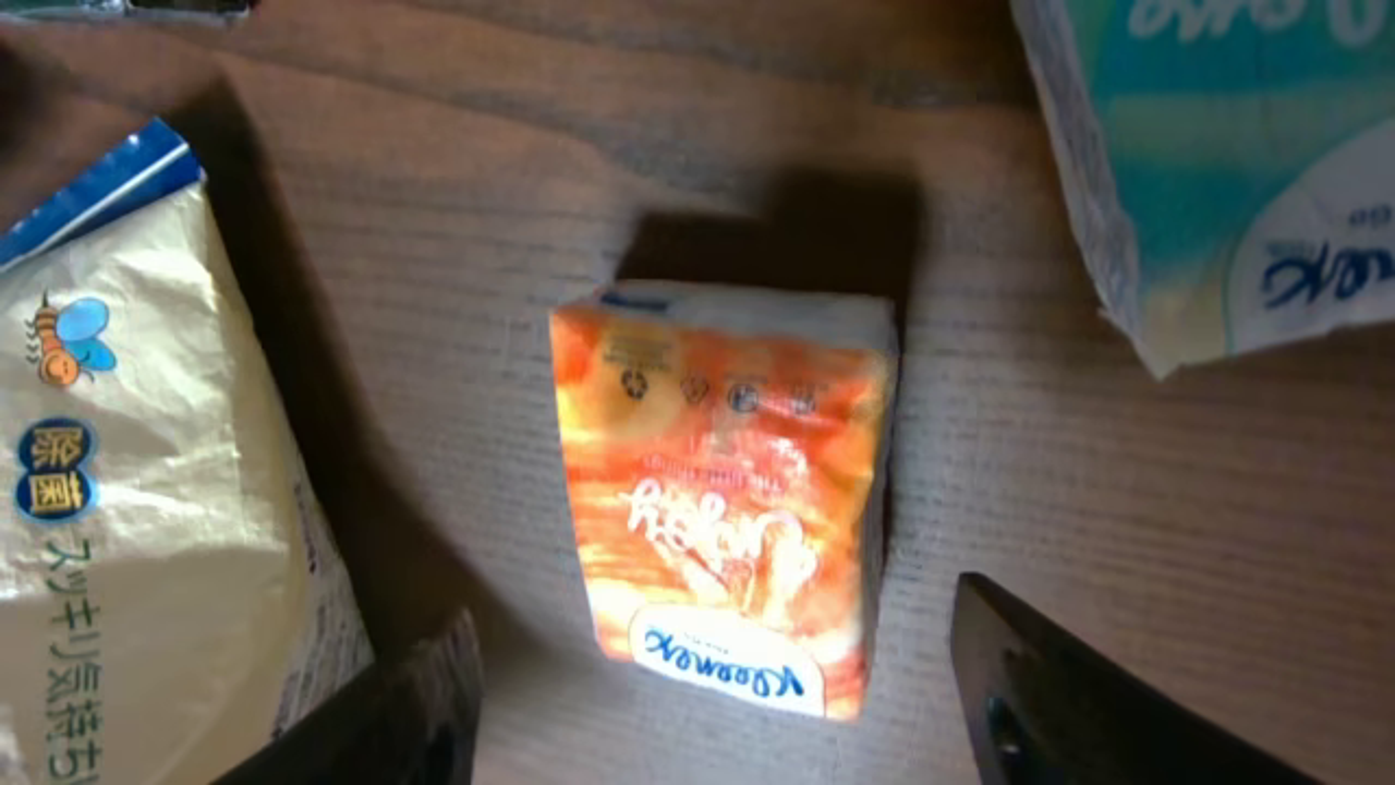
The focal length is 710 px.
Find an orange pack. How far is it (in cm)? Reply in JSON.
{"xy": [731, 502], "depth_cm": 11.0}
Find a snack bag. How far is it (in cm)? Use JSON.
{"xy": [131, 480], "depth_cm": 13.7}
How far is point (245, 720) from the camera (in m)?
0.149
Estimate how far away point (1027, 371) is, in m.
0.119
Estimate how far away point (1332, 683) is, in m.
0.126
